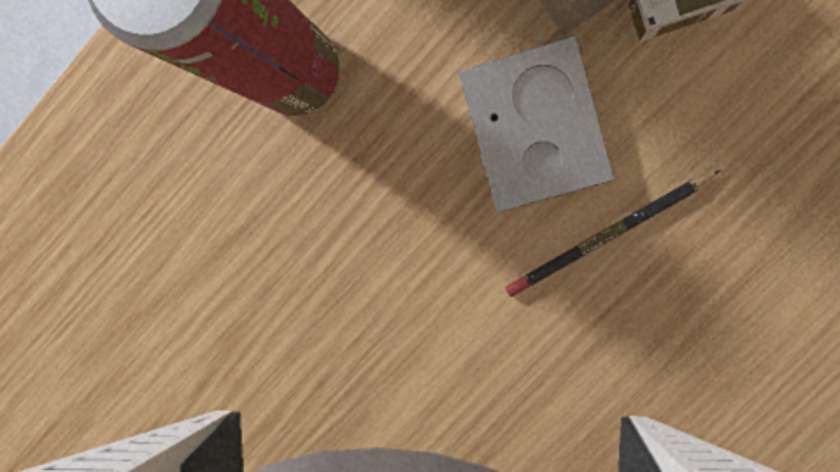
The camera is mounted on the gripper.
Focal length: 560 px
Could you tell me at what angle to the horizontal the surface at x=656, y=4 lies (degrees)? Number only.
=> 0
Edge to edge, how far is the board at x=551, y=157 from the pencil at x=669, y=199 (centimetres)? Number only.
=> 2.1
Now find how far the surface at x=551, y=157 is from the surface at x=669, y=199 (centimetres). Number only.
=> 6.8
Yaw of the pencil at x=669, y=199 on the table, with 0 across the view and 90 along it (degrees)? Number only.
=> 31
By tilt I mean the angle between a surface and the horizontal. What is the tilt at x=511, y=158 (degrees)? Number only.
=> 0
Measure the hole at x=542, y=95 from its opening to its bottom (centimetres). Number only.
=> 0.3
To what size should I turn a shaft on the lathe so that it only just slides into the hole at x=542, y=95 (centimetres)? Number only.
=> 3.3
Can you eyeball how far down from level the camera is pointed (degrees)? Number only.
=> 80
